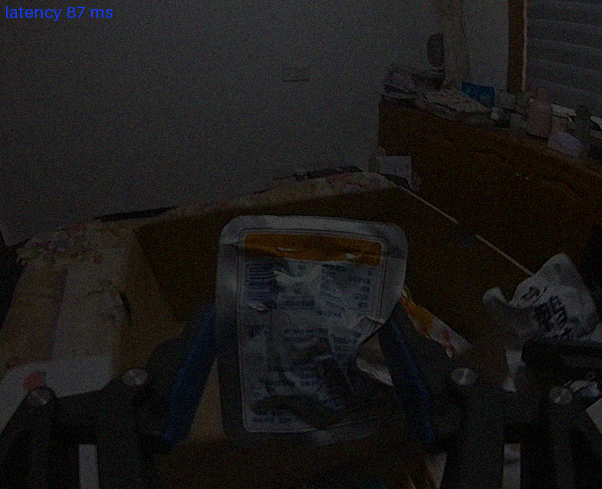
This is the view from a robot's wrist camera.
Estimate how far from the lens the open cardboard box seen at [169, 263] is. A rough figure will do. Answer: 34 cm
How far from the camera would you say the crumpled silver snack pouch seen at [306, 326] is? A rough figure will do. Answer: 11 cm
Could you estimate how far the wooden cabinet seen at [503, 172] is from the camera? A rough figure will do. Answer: 137 cm
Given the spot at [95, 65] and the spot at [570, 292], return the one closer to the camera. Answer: The spot at [570, 292]
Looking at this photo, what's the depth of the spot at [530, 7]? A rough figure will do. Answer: 127 cm
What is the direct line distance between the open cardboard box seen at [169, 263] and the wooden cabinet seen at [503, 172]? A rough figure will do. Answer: 152 cm
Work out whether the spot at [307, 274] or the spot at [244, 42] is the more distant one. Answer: The spot at [244, 42]
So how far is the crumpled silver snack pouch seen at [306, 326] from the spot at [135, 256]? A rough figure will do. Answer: 23 cm
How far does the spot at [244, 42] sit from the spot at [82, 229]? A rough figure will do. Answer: 131 cm
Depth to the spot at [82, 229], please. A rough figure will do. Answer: 105 cm
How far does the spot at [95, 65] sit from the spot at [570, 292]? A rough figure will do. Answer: 200 cm
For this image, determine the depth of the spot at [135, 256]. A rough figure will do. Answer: 29 cm
